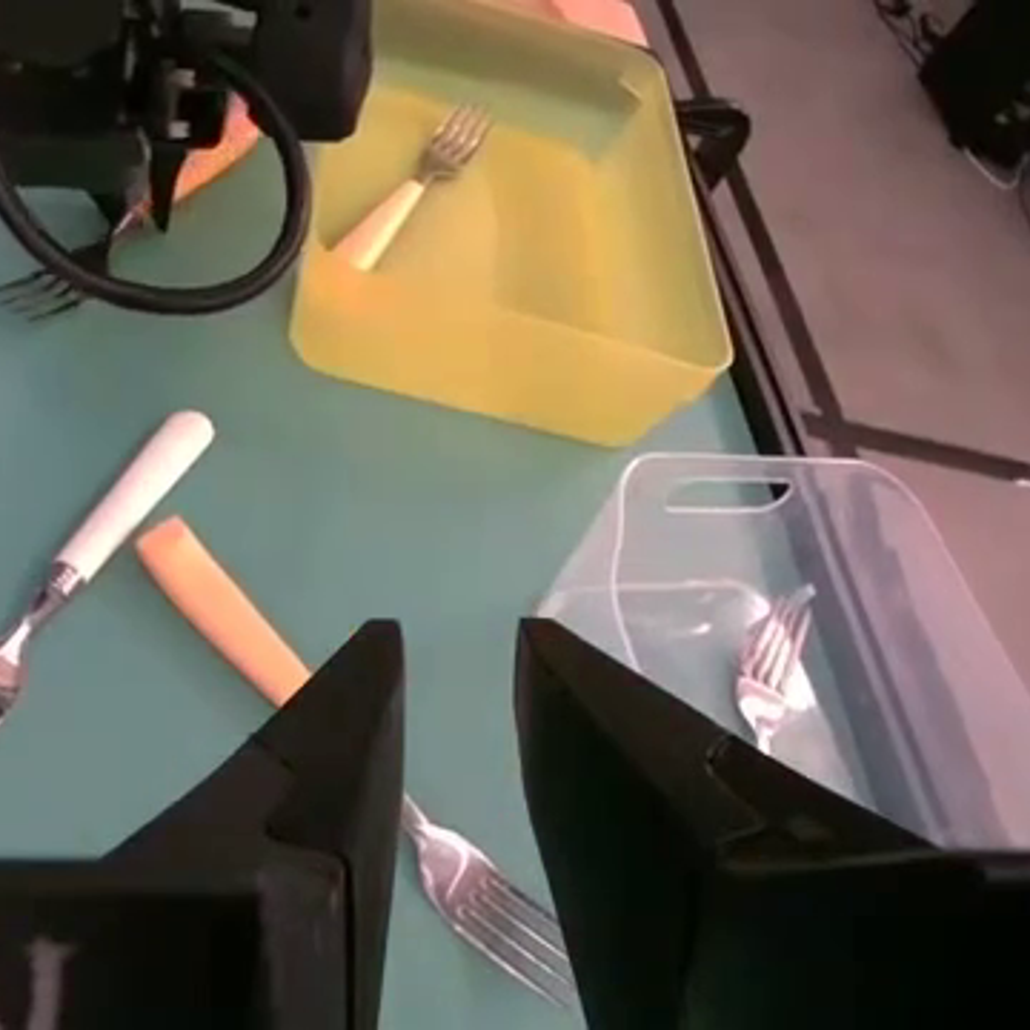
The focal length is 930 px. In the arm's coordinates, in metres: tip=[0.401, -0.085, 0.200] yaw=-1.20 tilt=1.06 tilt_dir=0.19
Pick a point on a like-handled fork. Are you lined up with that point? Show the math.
Like-handled fork: pixel (410, 184)
Where the gripper would land if lowered vertically: (206, 999)
Error right in the picture ≈ 0.051 m
Error up in the picture ≈ 0.372 m
Picture right, in the arm's axes = (cos(yaw), sin(yaw)) = (cos(-1.20), sin(-1.20)) = (0.362, -0.932)
Picture up, in the arm's axes = (-sin(yaw), cos(yaw)) = (0.932, 0.362)
Move = error right * picture right + error up * picture up = 0.051 * (0.362, -0.932) + 0.372 * (0.932, 0.362) = (0.365, 0.087) m
Target = tip + move = (0.401, -0.085) + (0.365, 0.087) = (0.766, 0.002) m
Length of the move = sqrt(0.365^2 + 0.087^2) = 0.375 m
Lined up (within 0.02 m)? 0.375 >= 0.02, so no
